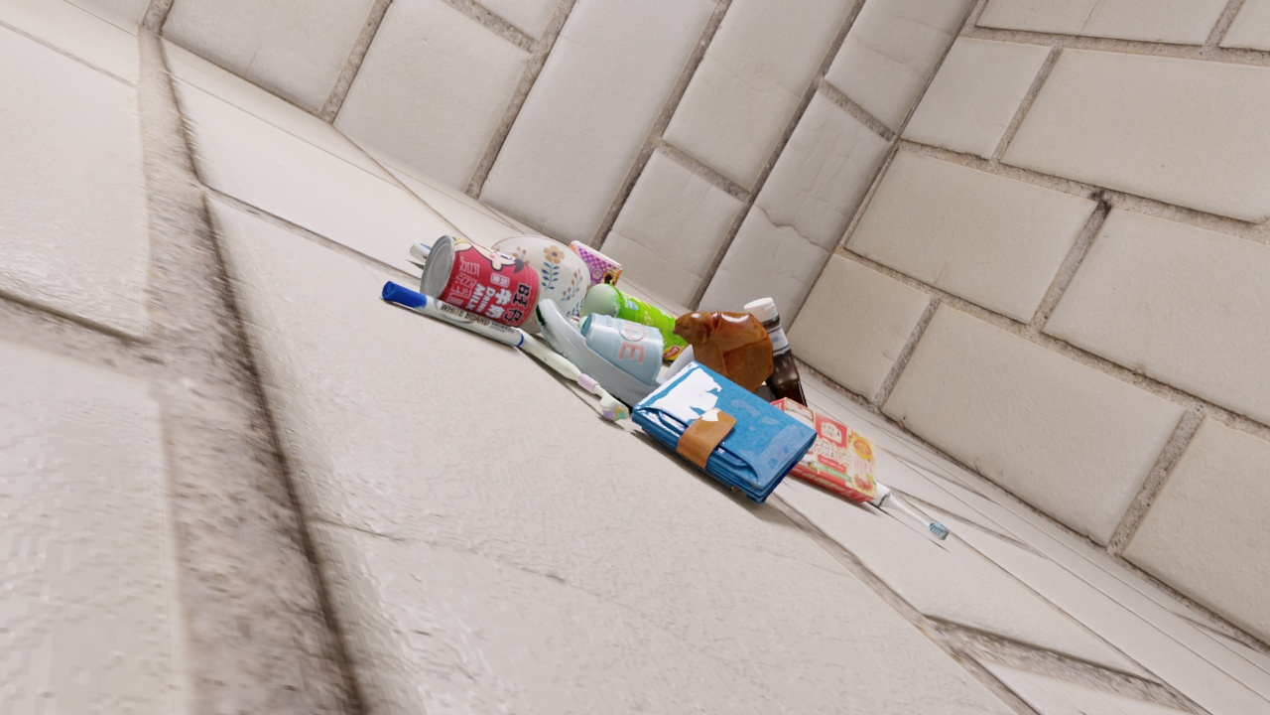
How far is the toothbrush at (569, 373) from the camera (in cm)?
81.3
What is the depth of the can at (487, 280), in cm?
83.2
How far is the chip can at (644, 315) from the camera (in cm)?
131.1
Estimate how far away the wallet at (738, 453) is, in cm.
77.1
